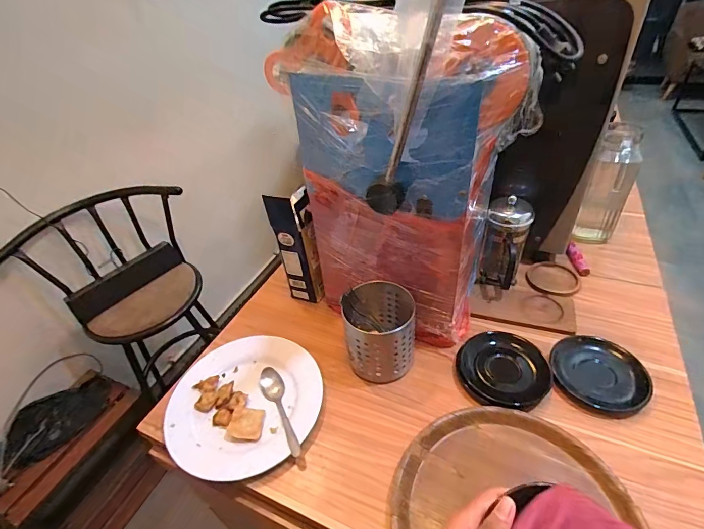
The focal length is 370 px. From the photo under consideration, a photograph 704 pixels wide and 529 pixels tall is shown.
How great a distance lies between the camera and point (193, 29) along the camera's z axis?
4.410 feet

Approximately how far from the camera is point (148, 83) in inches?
48.36

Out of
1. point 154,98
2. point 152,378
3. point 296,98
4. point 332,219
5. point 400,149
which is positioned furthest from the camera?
point 152,378

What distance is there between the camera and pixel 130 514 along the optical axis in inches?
59.01

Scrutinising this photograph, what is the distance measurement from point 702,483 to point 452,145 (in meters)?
0.541

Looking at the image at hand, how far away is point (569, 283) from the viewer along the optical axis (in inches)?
29.84

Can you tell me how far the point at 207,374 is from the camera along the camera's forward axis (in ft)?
2.184

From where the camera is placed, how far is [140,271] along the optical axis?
4.315 ft

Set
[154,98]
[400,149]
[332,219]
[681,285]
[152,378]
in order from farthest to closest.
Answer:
[681,285]
[152,378]
[154,98]
[332,219]
[400,149]

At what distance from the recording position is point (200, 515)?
1.460m

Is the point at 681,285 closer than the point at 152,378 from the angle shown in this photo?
No

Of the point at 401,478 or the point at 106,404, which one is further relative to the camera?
the point at 106,404

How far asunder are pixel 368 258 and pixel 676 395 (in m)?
0.520

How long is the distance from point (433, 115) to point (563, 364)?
0.454 meters

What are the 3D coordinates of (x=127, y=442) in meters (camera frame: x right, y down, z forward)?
(-0.965, 0.763, 1.595)

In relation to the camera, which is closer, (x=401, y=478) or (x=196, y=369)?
(x=401, y=478)

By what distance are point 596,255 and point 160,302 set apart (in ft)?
4.423

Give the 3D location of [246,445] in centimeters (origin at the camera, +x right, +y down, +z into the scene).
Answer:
(-16.4, 28.2, 57.9)

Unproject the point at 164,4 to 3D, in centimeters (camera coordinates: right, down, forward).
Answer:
(-62.7, -86.8, 124.3)

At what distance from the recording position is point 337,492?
1.764ft

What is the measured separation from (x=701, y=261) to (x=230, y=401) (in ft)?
8.893

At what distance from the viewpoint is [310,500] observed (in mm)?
530

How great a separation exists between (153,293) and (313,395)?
95.9cm
